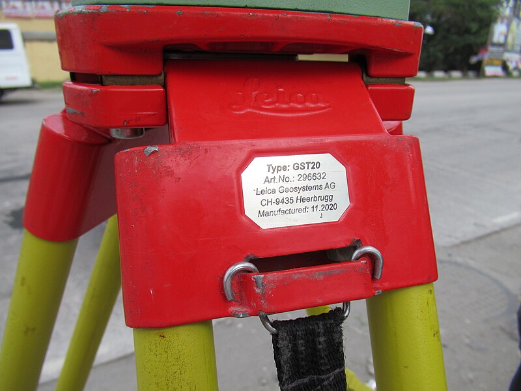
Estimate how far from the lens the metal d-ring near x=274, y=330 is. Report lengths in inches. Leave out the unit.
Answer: 12
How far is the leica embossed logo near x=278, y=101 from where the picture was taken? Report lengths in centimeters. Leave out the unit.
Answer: 32
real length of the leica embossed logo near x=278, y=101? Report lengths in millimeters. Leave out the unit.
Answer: 40
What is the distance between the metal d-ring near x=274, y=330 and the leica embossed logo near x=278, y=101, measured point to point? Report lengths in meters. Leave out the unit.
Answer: 0.10
